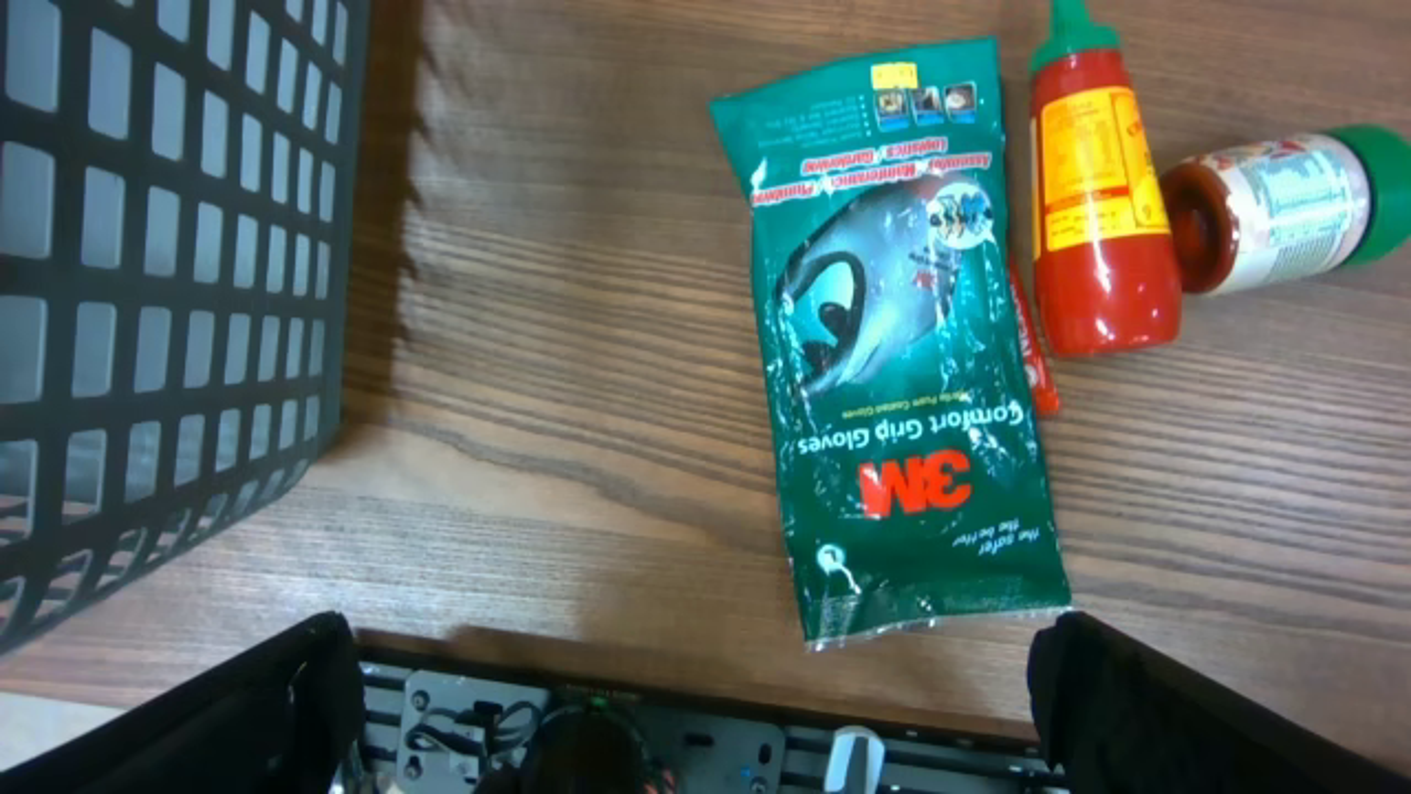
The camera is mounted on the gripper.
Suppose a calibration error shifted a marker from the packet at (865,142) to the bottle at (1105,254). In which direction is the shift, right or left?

Right

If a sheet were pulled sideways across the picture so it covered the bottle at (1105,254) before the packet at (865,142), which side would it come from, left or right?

Right

